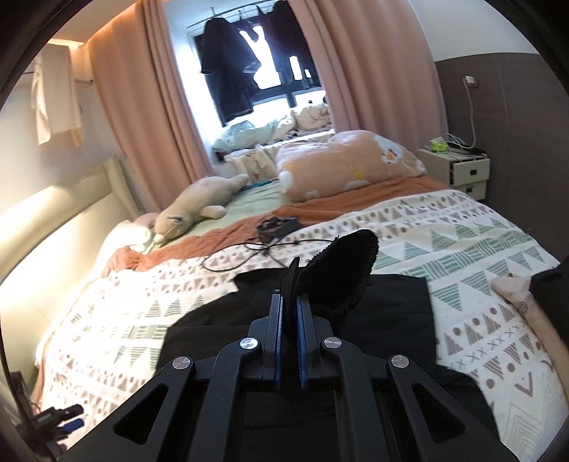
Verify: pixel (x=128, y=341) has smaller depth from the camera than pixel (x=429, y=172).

Yes

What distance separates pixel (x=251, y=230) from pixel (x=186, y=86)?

About 115 centimetres

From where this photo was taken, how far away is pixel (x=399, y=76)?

About 99 centimetres

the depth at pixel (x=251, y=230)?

About 80 centimetres

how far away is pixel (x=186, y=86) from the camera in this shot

About 105 centimetres

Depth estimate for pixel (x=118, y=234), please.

About 102 centimetres

